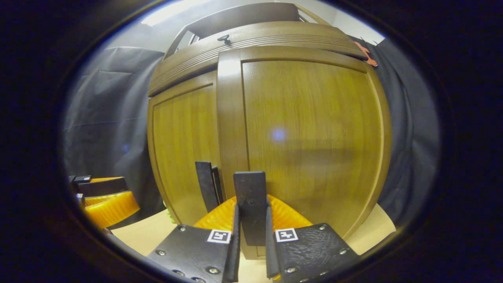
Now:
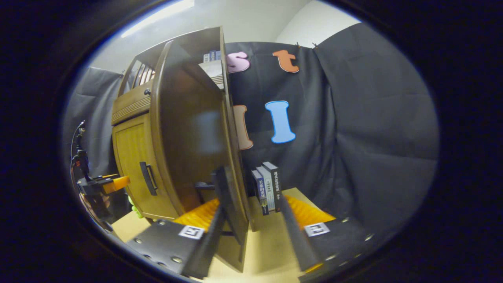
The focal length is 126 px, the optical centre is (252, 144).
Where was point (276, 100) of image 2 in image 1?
hidden
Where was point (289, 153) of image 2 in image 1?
hidden
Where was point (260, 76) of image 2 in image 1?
hidden
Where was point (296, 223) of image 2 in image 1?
on the gripper
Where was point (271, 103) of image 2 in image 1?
hidden
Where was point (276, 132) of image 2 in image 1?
hidden
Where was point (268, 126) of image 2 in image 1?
hidden
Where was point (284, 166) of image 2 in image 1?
hidden
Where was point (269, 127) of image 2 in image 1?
hidden
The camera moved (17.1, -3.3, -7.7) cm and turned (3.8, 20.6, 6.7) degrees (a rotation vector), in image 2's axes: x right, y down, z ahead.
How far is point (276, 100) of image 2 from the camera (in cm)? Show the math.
Same point in image 1: hidden, so can't triangulate
Depth by eye ~ 79.5 cm
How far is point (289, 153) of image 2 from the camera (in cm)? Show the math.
Same point in image 1: hidden, so can't triangulate
Depth by eye ~ 81.2 cm
